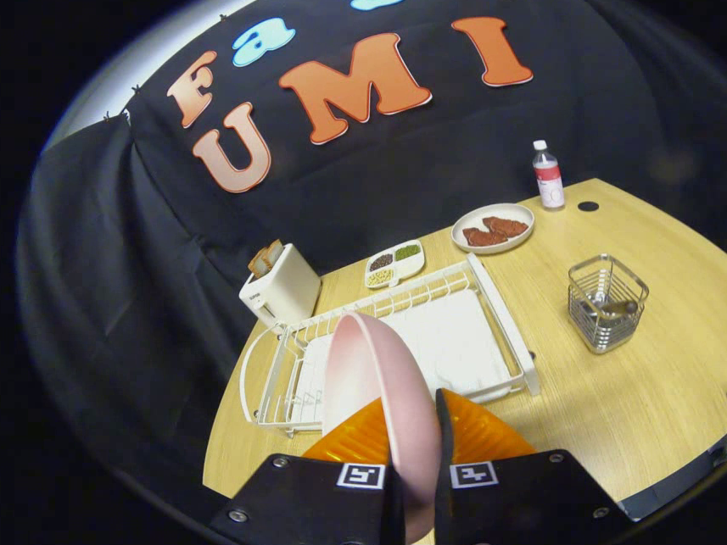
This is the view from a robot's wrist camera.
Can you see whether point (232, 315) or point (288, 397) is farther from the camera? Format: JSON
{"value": "point (232, 315)"}
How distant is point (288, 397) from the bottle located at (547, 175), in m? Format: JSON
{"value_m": 0.731}
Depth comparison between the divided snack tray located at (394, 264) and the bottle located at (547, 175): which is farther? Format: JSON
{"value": "divided snack tray"}
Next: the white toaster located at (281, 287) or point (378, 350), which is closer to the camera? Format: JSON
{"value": "point (378, 350)"}
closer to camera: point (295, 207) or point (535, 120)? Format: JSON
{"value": "point (535, 120)"}
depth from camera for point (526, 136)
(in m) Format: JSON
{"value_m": 0.562}
